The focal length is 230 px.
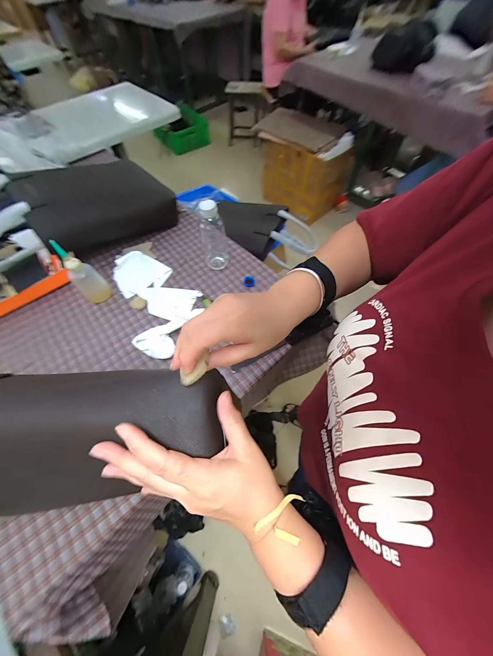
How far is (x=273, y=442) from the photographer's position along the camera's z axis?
1087 millimetres

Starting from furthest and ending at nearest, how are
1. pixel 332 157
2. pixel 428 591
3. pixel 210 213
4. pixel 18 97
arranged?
pixel 332 157 > pixel 18 97 > pixel 210 213 > pixel 428 591

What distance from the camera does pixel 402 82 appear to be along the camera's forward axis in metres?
1.47

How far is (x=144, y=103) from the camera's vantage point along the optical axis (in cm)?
139.0

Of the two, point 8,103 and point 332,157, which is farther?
point 332,157

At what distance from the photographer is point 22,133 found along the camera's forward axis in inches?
37.50

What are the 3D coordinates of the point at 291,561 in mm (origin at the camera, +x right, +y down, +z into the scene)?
(34, 178, 177)

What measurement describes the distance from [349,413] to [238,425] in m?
0.10

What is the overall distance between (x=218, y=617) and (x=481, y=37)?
10.306 feet

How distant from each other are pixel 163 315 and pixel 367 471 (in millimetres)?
551

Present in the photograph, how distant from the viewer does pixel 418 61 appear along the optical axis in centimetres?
151.2

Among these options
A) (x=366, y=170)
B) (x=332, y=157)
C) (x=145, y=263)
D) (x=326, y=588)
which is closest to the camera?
(x=326, y=588)

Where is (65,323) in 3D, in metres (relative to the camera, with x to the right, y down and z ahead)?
(-0.472, -0.012, 0.608)

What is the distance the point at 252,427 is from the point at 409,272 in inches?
40.57

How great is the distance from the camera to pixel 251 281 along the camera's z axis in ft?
2.15

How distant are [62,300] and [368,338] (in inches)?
30.16

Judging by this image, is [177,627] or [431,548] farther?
[177,627]

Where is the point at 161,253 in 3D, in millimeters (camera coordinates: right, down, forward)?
(-261, -229, 720)

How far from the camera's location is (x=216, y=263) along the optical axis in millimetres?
685

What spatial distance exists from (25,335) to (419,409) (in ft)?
2.68

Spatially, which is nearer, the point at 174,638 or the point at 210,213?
the point at 210,213

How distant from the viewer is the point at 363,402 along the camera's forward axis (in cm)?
19.3

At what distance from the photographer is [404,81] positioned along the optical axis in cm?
147.7
